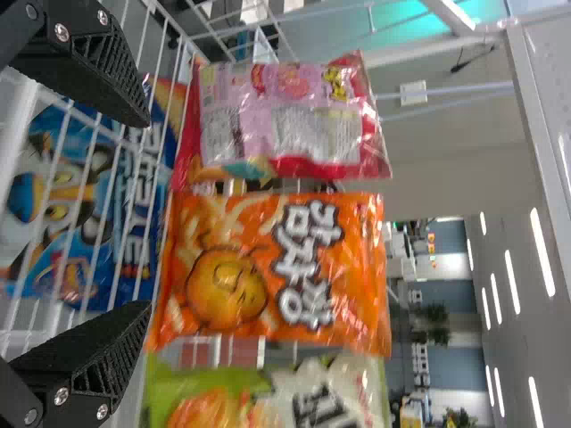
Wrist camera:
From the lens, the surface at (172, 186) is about 0.357 m away.
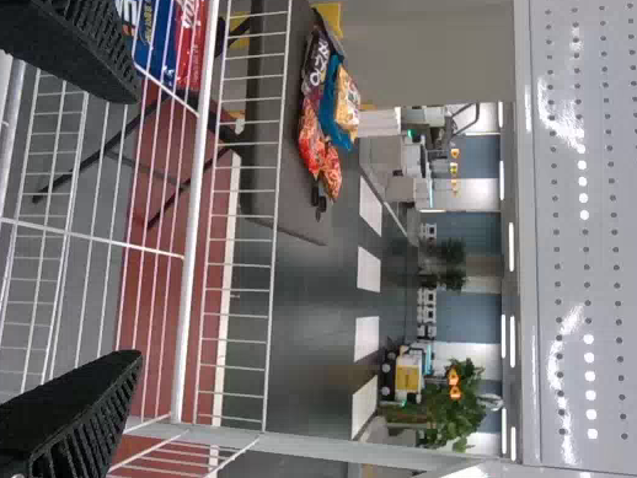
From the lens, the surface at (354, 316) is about 6.013 m away.
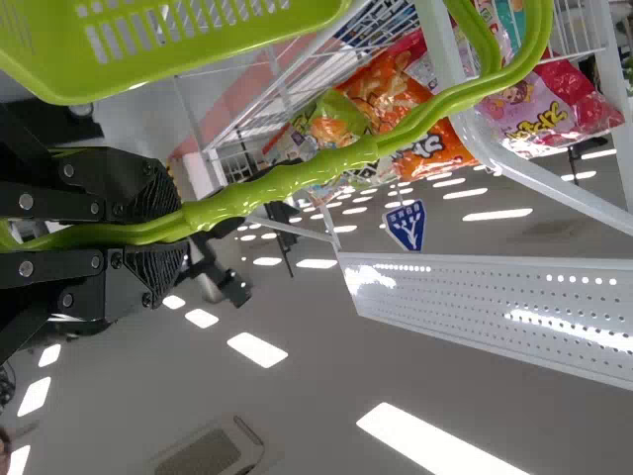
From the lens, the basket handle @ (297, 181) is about 0.149 m away.
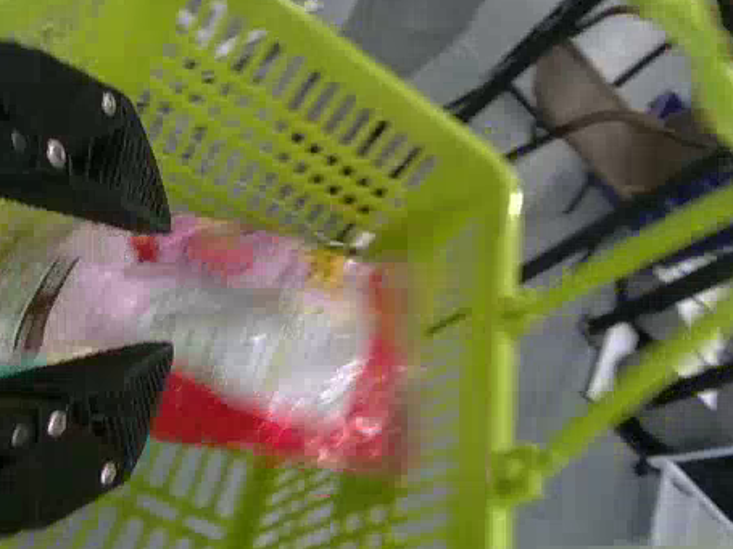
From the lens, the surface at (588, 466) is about 1.713 m away.
